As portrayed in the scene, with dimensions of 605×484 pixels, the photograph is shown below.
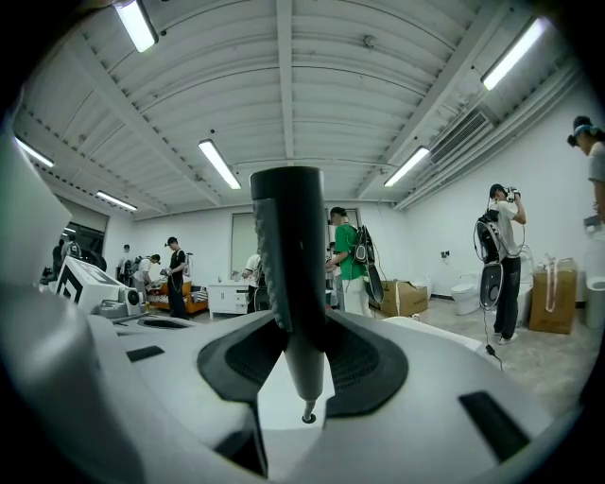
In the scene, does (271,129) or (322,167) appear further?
(322,167)

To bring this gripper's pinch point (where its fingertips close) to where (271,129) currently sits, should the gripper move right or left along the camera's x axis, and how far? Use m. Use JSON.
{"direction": "left", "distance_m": 0.470}

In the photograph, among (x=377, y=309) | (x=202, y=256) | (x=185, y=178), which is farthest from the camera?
(x=202, y=256)

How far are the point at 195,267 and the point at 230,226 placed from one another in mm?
1518

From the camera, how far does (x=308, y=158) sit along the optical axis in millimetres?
2118

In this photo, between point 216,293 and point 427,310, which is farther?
point 216,293

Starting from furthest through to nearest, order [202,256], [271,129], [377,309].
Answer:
[202,256]
[377,309]
[271,129]

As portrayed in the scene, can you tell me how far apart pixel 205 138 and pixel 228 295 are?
116.61 inches

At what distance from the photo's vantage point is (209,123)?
1387mm

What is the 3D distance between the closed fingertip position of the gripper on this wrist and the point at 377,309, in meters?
3.364

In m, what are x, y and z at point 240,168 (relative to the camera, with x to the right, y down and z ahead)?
(-1.242, -1.382, 2.441)

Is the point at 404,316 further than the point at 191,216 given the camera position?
No

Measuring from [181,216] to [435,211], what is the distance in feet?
22.423

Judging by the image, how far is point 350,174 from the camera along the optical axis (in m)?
2.903

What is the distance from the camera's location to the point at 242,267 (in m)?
3.485

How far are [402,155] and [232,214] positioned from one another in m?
4.228

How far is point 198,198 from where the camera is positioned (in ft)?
10.717

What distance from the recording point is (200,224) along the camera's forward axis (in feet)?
11.552

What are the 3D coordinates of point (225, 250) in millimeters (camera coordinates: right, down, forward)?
(-2100, 269, 3473)

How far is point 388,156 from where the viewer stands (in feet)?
6.883

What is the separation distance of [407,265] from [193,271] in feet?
19.510

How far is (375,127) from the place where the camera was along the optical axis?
5.485ft

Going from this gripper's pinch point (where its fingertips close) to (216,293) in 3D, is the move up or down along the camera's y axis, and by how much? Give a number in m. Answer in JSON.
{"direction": "down", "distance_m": 1.125}

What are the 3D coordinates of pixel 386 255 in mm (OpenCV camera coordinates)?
(2180, 405, 3564)

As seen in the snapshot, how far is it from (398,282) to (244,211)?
393.5 centimetres

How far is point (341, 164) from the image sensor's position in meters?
2.588

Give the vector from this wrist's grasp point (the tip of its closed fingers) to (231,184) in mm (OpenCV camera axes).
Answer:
(-1376, -1096, 2288)
